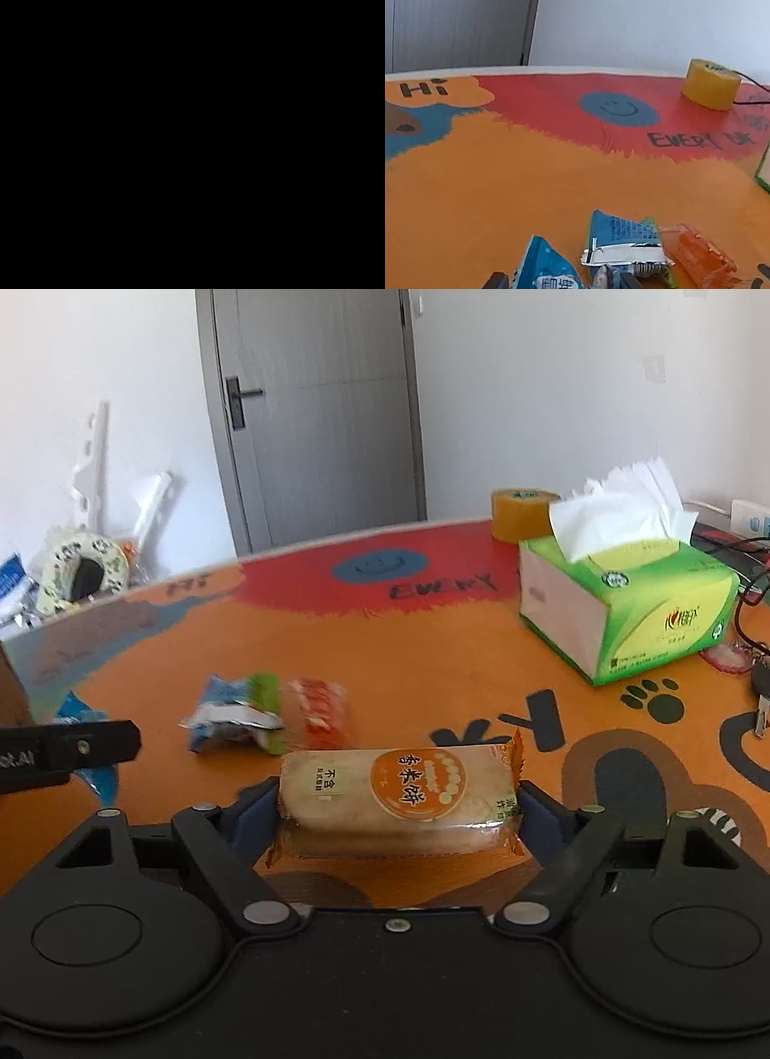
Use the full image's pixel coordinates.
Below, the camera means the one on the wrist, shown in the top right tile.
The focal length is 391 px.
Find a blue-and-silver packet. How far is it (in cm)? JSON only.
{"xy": [623, 246], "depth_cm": 21.9}
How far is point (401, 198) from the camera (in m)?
0.249
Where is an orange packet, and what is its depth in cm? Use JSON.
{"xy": [699, 258], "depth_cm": 22.5}
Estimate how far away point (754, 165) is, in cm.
38.5
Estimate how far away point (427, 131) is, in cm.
32.4
